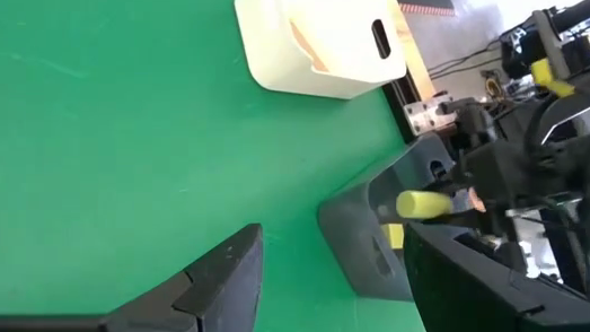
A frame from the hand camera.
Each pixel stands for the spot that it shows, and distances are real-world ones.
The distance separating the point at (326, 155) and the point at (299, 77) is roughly 102 mm.
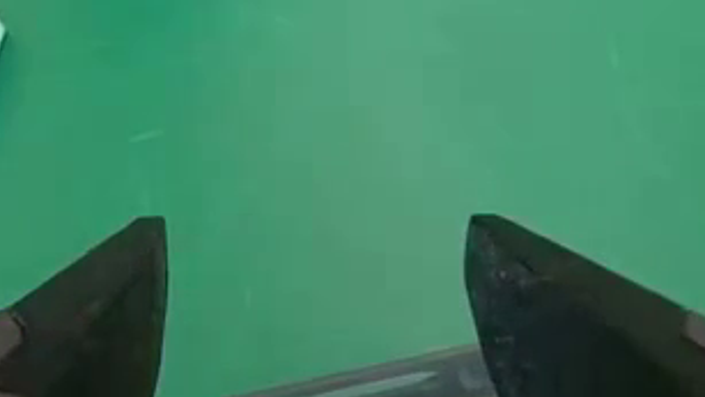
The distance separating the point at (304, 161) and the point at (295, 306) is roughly 58 mm.
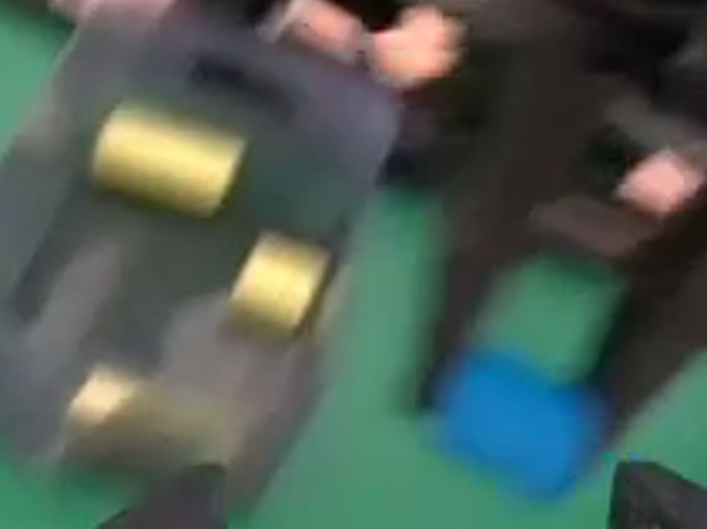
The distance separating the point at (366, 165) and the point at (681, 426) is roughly 189 mm.
